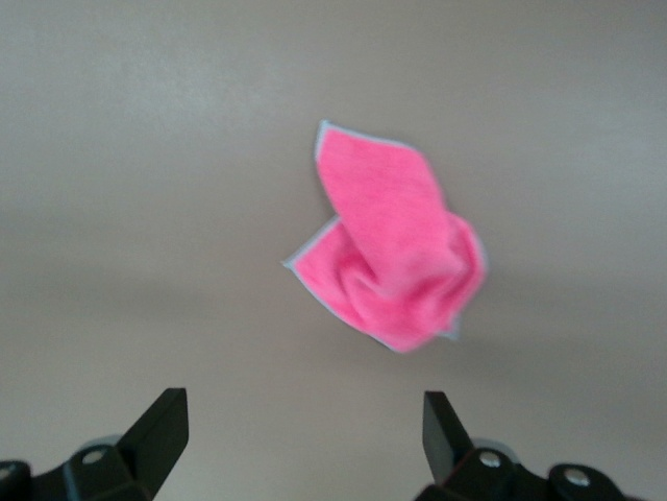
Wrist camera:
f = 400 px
I'm about to grab the pink cloth. How wide is it? Give it in millimeters. Number only. 172
